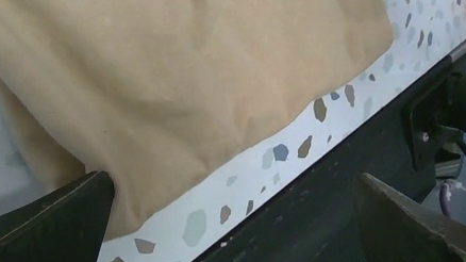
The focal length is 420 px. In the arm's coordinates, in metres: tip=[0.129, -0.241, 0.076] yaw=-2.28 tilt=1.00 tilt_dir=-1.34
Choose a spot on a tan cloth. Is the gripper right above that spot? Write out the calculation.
Tan cloth: at (165, 3)
Spot straight below the gripper: (147, 158)
Offset right in the picture ≈ 0.011 m
Offset up in the picture ≈ 0.071 m
Picture right, in the arm's axes = (cos(yaw), sin(yaw)) = (cos(-2.28), sin(-2.28)) = (-0.651, -0.759)
Picture up, in the arm's axes = (-sin(yaw), cos(yaw)) = (0.759, -0.651)
Move = offset right · picture right + offset up · picture up = 0.011 · (-0.651, -0.759) + 0.071 · (0.759, -0.651) = (0.047, -0.055) m
Goal = tip + move = (0.129, -0.241) + (0.047, -0.055) = (0.176, -0.296) m
Length of the move = √(0.047² + (-0.055)²) = 0.072 m
Lined up (within 0.02 m)? 0.072 ≥ 0.02, so no
